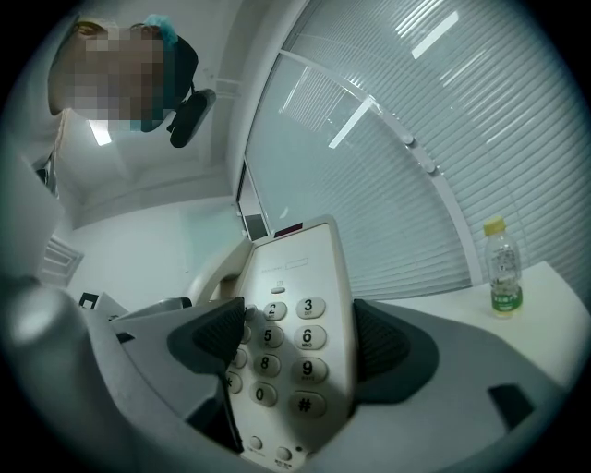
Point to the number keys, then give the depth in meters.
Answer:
(308, 337), 0.071 meters

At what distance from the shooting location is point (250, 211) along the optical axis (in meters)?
2.312

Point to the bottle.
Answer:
[502, 269]

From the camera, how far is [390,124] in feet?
1.008

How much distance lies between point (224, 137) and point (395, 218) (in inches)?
106.83

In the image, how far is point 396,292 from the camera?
0.409 m

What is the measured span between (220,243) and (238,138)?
4.535 feet

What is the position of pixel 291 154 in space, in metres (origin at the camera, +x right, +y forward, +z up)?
(-0.033, 0.740, 0.449)

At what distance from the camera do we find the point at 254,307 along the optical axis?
0.100 metres

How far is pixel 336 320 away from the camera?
71 millimetres

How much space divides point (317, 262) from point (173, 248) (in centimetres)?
214.6

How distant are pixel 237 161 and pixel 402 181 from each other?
5.961 ft

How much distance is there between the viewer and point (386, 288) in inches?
17.40

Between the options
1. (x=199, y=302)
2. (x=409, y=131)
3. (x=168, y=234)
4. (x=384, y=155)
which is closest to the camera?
(x=199, y=302)

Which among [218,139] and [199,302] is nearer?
[199,302]

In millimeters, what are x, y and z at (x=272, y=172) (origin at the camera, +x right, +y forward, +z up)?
(-175, 956, 439)

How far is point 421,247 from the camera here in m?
0.330

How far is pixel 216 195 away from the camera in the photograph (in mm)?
2102

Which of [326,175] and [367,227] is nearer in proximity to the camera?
[367,227]
